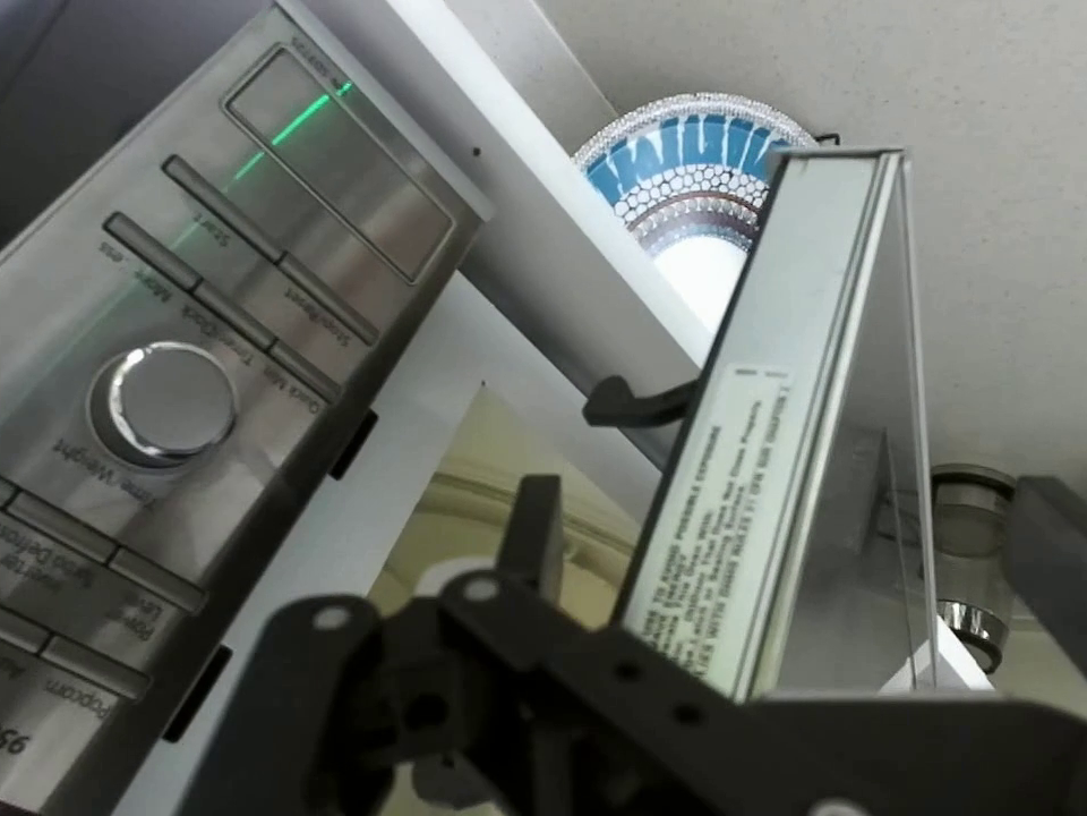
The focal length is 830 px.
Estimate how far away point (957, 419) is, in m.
1.093
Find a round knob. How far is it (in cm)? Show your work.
Location: (161, 400)
Endpoints: (134, 349), (189, 459)
Apparent size = √((189 − 134)² + (459 − 349)²) = 123 px
Actual size ≈ 2.7 cm
Distance from the camera = focal length × actual size ÷ apparent size = 830 × 2.7 ÷ 123 = 18.2 cm
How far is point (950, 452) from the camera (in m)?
1.155
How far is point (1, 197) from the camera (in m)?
0.413
